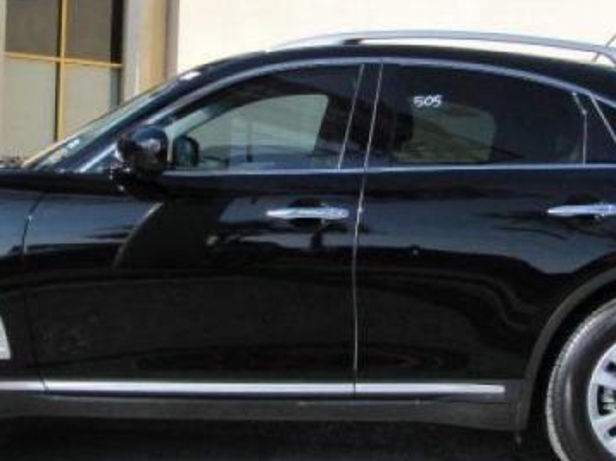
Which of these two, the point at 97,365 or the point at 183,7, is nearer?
the point at 97,365

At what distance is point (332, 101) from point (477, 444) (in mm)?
1820

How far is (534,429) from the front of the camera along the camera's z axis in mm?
5616

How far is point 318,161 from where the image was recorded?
4668 mm

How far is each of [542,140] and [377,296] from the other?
95cm

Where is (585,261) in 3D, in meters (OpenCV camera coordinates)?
(1.08, 0.12, 4.58)

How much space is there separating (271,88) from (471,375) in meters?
1.41

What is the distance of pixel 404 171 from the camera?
4631 mm

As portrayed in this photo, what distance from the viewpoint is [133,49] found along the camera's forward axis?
16641mm

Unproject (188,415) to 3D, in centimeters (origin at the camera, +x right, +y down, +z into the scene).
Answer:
(-47, 72, 452)

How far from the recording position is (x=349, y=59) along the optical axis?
4.82 metres

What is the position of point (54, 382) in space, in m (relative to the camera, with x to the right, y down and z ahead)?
(-0.98, 0.59, 4.47)

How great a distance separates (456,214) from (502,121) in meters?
0.49

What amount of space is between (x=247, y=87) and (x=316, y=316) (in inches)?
39.2

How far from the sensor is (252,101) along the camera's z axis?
4.77 meters

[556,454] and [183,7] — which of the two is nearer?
[556,454]

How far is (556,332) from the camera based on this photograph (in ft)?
15.2

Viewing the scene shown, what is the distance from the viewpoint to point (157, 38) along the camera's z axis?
17155 millimetres

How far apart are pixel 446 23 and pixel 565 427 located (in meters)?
10.1

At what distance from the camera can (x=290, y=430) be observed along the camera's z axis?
5610 mm
